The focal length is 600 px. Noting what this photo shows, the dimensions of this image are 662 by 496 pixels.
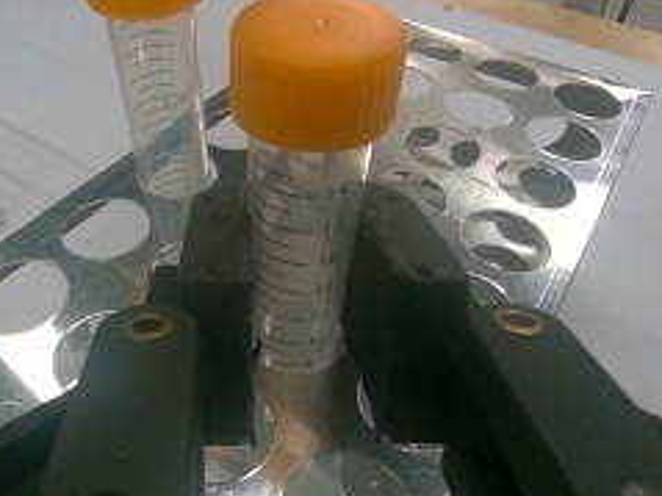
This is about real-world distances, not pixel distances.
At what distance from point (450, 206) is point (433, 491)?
6.7cm

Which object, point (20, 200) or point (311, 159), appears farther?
point (20, 200)

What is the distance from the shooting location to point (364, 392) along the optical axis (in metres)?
0.093

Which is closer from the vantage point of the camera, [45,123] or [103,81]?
[45,123]

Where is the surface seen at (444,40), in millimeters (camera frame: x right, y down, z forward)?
(36, -68, 201)

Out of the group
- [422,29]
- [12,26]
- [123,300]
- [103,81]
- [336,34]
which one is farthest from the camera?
[12,26]

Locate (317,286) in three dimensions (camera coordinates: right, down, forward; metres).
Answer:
(-0.002, 0.006, 0.090)

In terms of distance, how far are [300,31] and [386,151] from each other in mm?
93

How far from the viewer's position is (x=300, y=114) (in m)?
0.062

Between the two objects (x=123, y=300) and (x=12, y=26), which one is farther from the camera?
(x=12, y=26)

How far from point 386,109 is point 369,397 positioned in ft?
0.155

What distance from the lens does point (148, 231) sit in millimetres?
124

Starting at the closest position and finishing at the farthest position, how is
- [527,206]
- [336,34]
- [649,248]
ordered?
[336,34] → [527,206] → [649,248]

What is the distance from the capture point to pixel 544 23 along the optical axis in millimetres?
433

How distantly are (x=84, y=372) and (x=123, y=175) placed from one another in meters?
0.084

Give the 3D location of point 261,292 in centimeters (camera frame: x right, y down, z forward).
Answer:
(-1.1, 0.7, 9.1)

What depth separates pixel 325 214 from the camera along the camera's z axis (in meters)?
0.078

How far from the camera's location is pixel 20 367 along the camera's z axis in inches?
3.83

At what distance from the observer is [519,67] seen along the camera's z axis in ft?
0.628

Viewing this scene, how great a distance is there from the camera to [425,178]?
5.77 inches

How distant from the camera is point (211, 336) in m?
0.076

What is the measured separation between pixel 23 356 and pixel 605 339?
0.187 meters

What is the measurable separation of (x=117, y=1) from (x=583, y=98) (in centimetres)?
13.6
